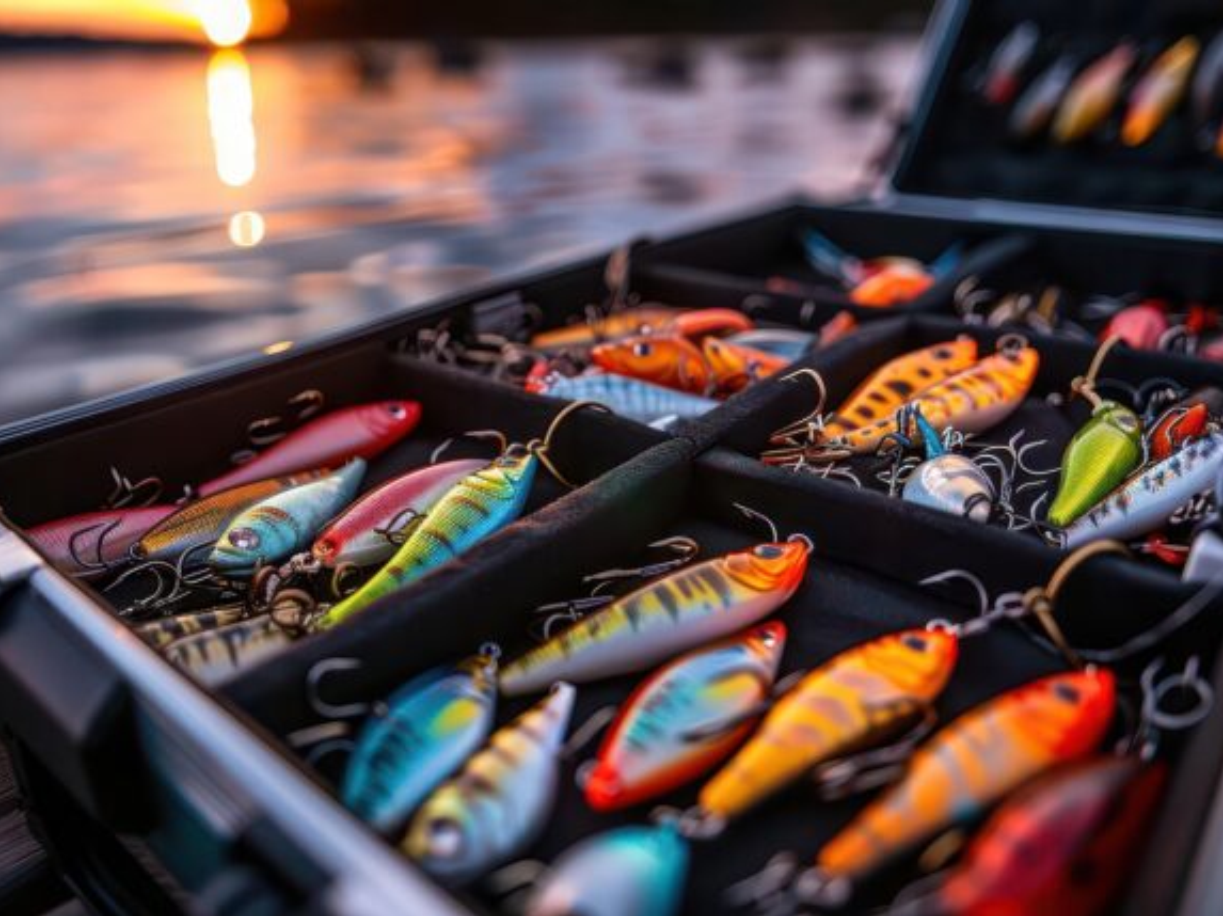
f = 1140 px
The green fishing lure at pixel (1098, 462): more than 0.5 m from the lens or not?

no

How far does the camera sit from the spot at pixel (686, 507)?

0.407 m.

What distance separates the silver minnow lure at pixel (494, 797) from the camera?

0.252 m, roughly.

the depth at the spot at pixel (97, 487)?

Close to 0.411 m.

